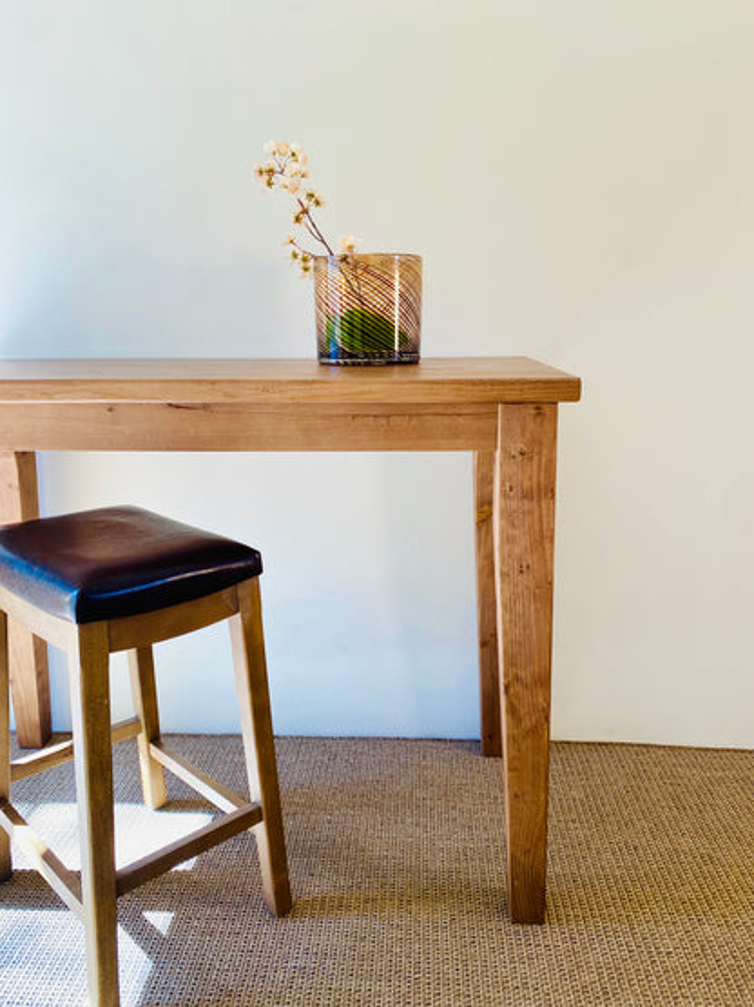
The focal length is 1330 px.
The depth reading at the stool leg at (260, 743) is 7.1 feet.
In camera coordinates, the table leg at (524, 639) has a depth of 7.1 feet.
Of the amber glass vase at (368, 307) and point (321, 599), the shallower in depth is the amber glass vase at (368, 307).
